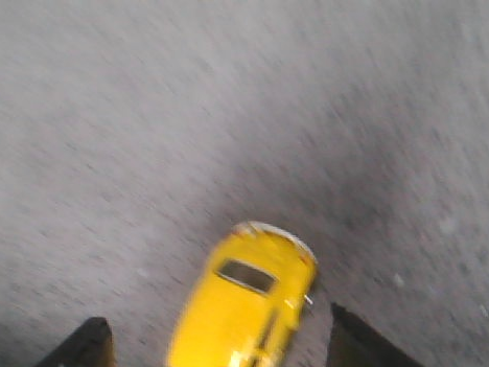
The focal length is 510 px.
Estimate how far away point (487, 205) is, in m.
0.206
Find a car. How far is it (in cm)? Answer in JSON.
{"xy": [240, 316], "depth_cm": 20.1}
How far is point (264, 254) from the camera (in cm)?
21.4
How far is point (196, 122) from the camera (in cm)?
26.3
